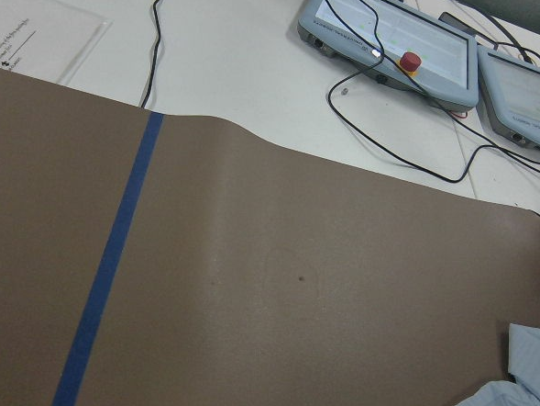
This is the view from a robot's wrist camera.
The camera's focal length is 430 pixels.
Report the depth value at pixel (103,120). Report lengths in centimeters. Roughly 30.6 cm from the viewpoint.
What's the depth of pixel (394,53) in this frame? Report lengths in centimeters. The camera is 65.3 cm from pixel (394,53).
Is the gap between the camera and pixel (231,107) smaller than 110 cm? yes
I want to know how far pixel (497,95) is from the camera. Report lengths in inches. 27.0 in or so.
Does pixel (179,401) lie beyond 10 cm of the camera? yes
